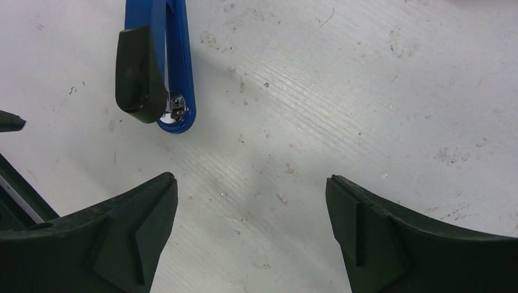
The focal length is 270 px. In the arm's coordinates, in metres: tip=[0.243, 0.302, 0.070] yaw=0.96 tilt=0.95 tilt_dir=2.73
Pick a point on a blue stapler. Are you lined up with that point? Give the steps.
Blue stapler: at (153, 45)
Spot straight below the gripper: (273, 173)
Offset right in the picture: about -0.077 m
Offset up in the picture: about 0.091 m
Picture right, in the arm's axes = (cos(yaw), sin(yaw)) = (cos(0.96), sin(0.96)) = (0.574, 0.819)
Picture up, in the arm's axes = (-sin(yaw), cos(yaw)) = (-0.819, 0.574)
Move = offset right * picture right + offset up * picture up = -0.077 * (0.574, 0.819) + 0.091 * (-0.819, 0.574) = (-0.119, -0.011) m
New position = tip + move = (0.243, 0.302) + (-0.119, -0.011) = (0.124, 0.291) m
Length of the move = sqrt((-0.119)^2 + (-0.011)^2) = 0.120 m
Lined up (within 0.02 m)? 0.120 >= 0.02, so no
